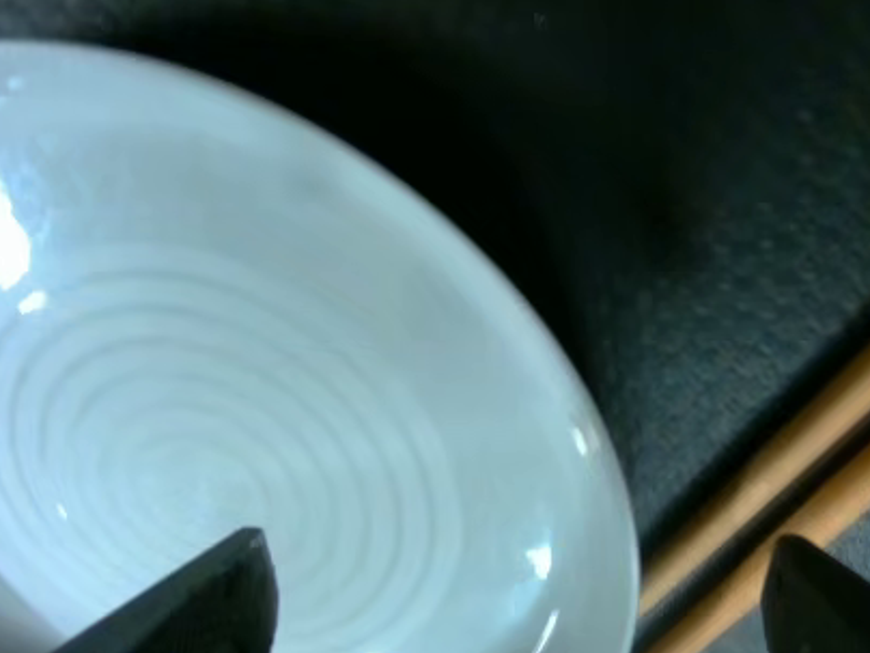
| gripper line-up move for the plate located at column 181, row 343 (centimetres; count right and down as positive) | [-6.7, -0.6] |
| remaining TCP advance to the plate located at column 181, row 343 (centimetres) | 5.4 |
